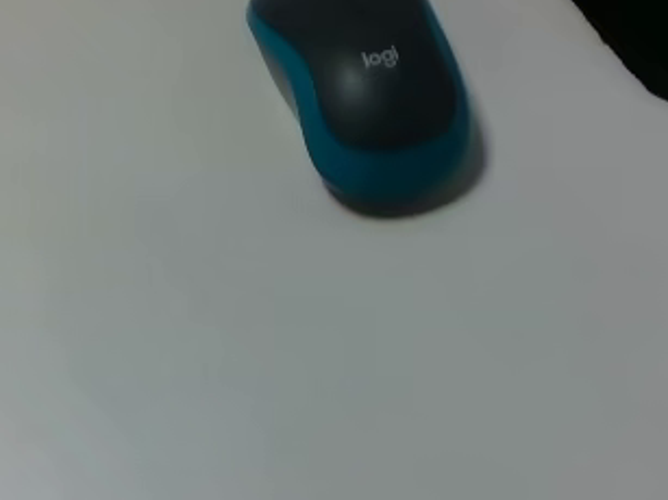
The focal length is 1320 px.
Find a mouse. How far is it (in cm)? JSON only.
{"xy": [344, 25], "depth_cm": 41.9}
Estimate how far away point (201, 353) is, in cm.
40.9
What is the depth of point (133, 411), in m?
0.401
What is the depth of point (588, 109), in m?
0.448
